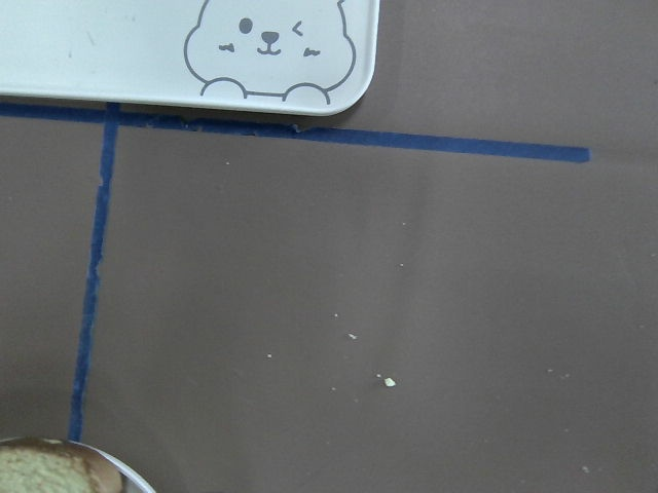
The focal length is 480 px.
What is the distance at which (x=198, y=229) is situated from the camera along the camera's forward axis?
1.077 ft

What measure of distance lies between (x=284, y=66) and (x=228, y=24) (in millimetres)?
49

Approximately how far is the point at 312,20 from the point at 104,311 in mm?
247

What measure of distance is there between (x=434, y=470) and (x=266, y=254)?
184 millimetres

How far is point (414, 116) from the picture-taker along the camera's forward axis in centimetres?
32.2

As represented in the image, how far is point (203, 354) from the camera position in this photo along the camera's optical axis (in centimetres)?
32.6

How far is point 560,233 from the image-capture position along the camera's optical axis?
316 millimetres

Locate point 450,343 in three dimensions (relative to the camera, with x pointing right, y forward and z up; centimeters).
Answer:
(8.1, 31.8, -6.6)

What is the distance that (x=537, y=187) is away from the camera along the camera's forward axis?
31.7 centimetres

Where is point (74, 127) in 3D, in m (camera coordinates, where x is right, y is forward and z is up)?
(-0.180, 0.334, 0.083)

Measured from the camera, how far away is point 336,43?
1.064 feet

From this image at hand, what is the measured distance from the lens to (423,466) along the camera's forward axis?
31.7 cm

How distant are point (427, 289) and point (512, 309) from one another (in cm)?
5.8

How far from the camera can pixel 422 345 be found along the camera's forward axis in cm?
31.9

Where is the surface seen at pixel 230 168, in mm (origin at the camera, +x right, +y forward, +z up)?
(-69, 328, 53)

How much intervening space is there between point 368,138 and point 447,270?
0.10 m

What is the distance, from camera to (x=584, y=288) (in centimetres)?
31.5

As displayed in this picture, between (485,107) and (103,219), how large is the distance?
274 millimetres
